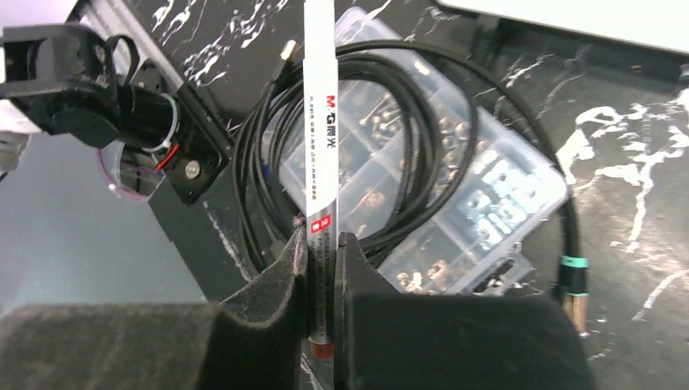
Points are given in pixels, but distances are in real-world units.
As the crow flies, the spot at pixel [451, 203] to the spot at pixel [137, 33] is 46.9 centimetres.
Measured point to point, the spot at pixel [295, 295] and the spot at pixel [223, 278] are 29.6 centimetres apart.
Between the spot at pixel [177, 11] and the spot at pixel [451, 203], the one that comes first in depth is the spot at pixel [451, 203].
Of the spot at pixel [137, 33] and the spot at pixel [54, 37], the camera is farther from the spot at pixel [137, 33].
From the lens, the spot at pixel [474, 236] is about 22.1 centimetres away.
